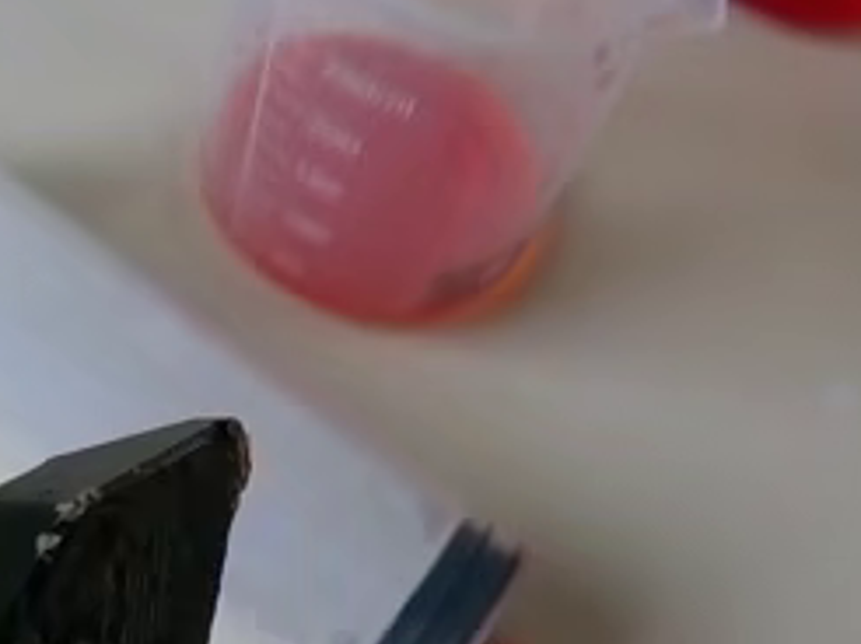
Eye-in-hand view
Is the width of the little red liquid at <369, 173> above 0.031 meters? Format: JSON
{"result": true}
The little red liquid at <369, 173> is how far from the camera, in m? Round it. Format: JSON
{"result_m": 0.22}
